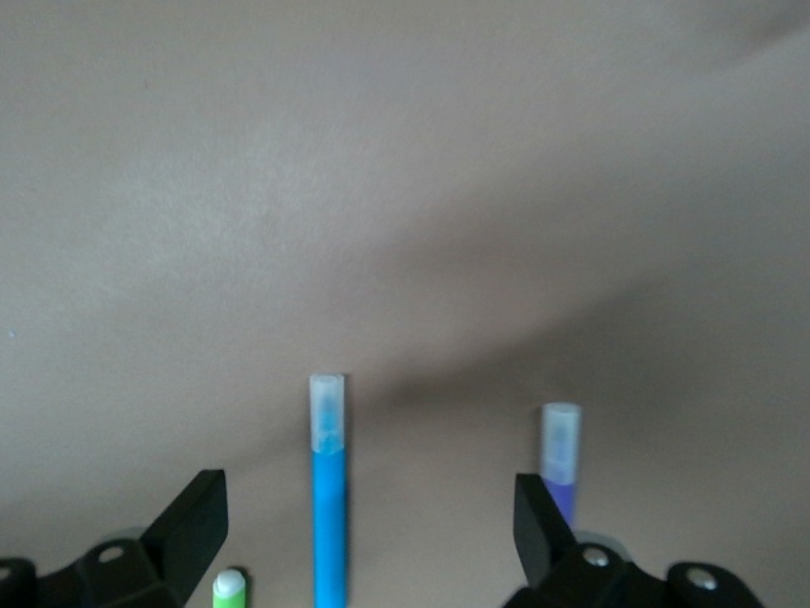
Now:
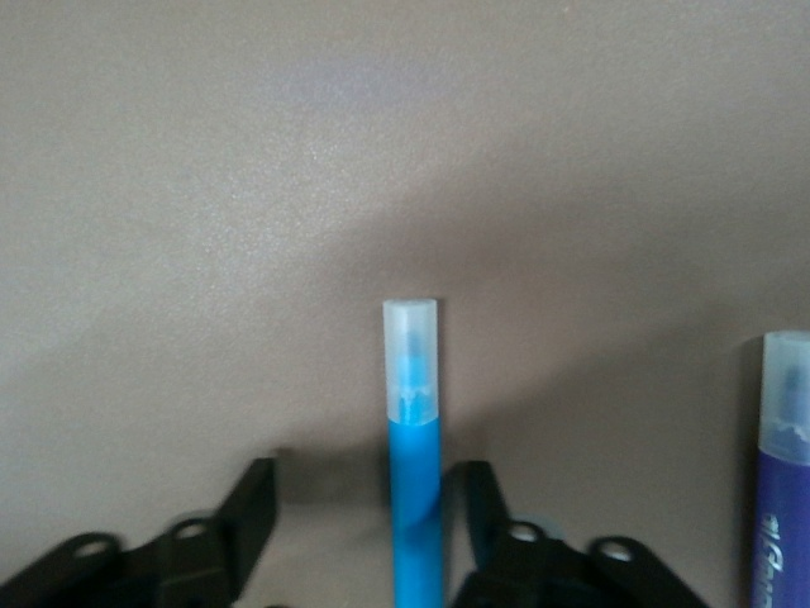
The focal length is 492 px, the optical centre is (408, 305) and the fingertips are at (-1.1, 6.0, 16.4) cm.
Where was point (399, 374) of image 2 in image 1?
[317, 422]
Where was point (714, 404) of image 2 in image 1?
[516, 447]
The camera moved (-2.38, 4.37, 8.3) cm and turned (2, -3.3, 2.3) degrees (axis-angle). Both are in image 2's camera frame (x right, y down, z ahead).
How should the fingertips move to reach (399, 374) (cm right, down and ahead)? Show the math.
In image 1: (317, 422)
Lens distortion: small
With the camera's turn undone = (317, 422) rotated by (-2, 3.3, -2.3) degrees = (350, 442)
Disparity in y = 442 - 374 = 68 px
Pixels from centre = 442 - 305 = 137 px
Depth = (focal length · move down - pixels from centre · move ahead) / disparity = (492 · 4.37 - 137 · 8.3) / 68 = (2150.04 - 1137.1) / 68 = 1012.94 / 68 = 14.9 cm
Right of the camera = (x - centre x) · depth / focal length = (399 - 408) · 14.9 / 492 = -0.3 cm
Down from the camera = (y - centre y) · depth / focal length = (374 - 305) · 14.9 / 492 = 2.1 cm
From the fingertips = (right, down, depth) - fingertips = (-0.3, 2.1, 14.9) - (-1.1, 6.0, 16.4) = (0.8, -3.9, -1.5) cm
Between the fingers? no
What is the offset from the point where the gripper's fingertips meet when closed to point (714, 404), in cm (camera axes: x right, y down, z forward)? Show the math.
In image 1: (516, 447)
Lens distortion: small
With the camera's turn undone = (516, 447) rotated by (-2, 3.3, -2.3) degrees = (554, 463)
Disparity in x = 554 - 714 = -160 px
Pixels from centre = 554 - 408 = 146 px
Depth = (focal length · move right - pixels from centre · move ahead) / disparity = (492 · (-2.38) - 146 · 8.3) / (-160) = (-1170.96 - 1211.8) / (-160) = -2382.76 / (-160) = 14.9 cm
Right of the camera = (x - centre x) · depth / focal length = (714 - 408) · 14.9 / 492 = 9.3 cm
Down from the camera = (y - centre y) · depth / focal length = (404 - 305) · 14.9 / 492 = 3.0 cm
From the fingertips = (right, down, depth) - fingertips = (9.3, 3.0, 14.9) - (-1.1, 6.0, 16.4) = (10.4, -3.0, -1.5) cm
Between the fingers? no
